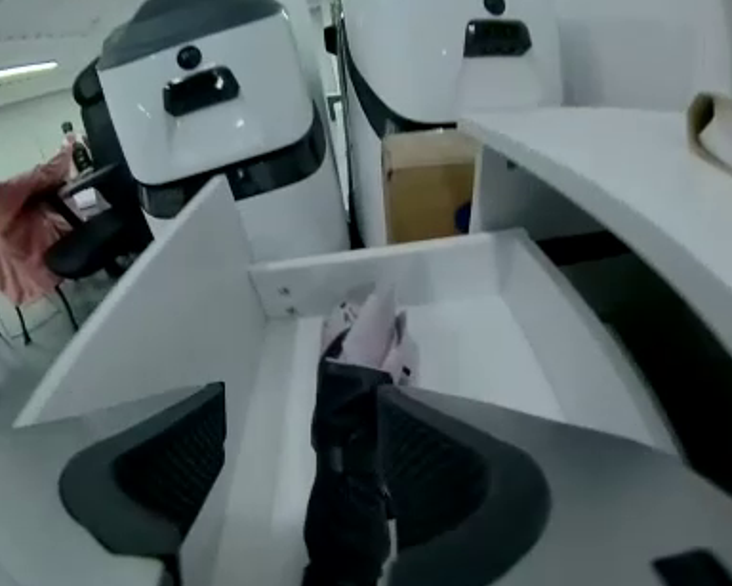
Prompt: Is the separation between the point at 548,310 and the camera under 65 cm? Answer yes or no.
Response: yes

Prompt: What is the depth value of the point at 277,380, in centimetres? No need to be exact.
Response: The point at 277,380 sits about 29 cm away.

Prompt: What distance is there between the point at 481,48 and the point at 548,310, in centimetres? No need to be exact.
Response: About 57 cm, straight-line.

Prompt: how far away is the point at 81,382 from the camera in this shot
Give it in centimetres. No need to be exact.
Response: It's roughly 9 cm from the lens.

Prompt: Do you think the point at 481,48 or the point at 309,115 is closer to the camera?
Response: The point at 481,48 is the nearer one.

